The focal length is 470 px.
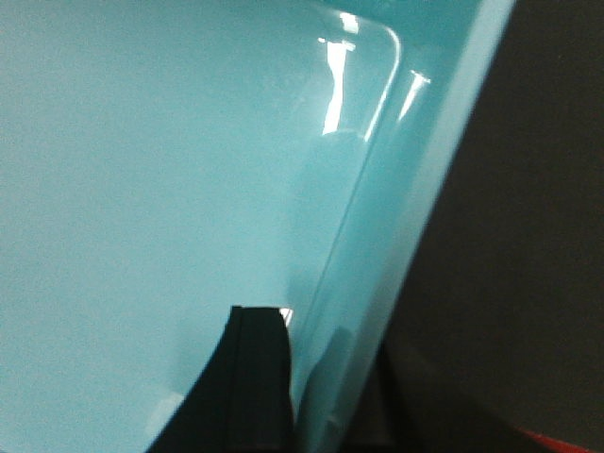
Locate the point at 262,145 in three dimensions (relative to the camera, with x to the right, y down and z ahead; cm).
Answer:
(-1.3, -2.3, 16.6)

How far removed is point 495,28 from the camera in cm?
16.7

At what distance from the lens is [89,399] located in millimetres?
175

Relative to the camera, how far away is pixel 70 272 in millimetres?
176

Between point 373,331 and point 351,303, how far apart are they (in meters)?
0.021

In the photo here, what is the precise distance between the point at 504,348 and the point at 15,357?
29.2cm

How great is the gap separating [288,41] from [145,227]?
84 mm

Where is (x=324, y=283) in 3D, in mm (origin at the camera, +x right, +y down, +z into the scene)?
(9, 25, 162)

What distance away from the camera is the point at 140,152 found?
171 millimetres

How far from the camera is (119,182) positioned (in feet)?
0.567

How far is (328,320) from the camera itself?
0.134 metres

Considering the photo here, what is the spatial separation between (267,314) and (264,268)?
0.208 ft

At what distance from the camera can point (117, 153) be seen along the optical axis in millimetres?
172

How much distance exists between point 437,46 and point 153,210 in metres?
0.111

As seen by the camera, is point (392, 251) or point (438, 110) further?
point (438, 110)

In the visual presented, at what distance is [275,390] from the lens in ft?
0.255

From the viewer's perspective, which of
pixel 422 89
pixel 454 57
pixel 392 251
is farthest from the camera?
pixel 422 89

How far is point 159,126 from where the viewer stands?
0.169 metres

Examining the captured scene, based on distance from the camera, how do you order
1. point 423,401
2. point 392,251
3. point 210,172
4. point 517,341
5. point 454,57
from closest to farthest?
point 423,401
point 392,251
point 454,57
point 210,172
point 517,341

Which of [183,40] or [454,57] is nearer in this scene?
[454,57]

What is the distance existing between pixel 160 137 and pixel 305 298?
78mm

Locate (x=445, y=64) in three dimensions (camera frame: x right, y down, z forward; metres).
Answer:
(0.041, -0.041, 0.129)

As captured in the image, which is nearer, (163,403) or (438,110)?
(438,110)
